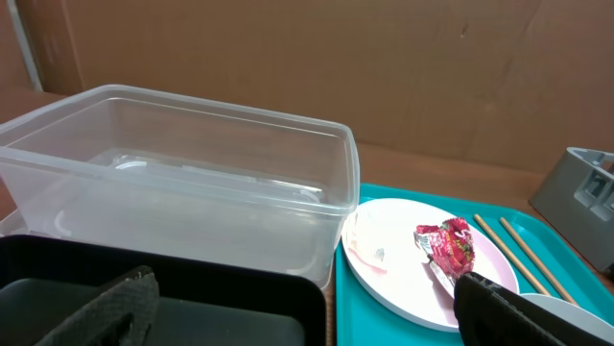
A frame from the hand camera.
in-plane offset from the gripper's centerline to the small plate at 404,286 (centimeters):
9.6 to the right / 16.5 down
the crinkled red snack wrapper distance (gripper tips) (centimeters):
29.2
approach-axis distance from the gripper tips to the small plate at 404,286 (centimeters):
15.8
